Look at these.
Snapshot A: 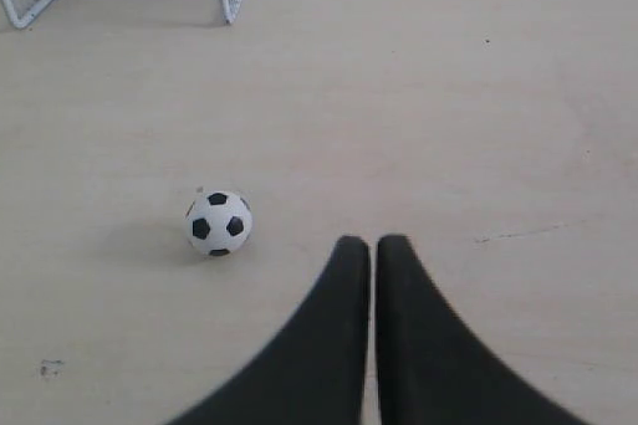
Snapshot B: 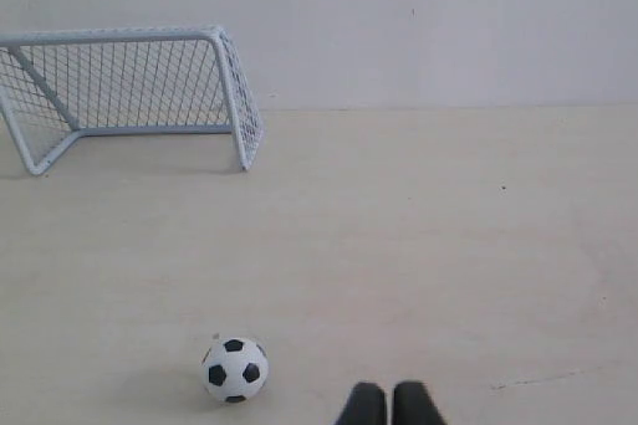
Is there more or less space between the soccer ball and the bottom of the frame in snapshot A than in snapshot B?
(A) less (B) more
B
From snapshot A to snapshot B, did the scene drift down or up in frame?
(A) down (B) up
A
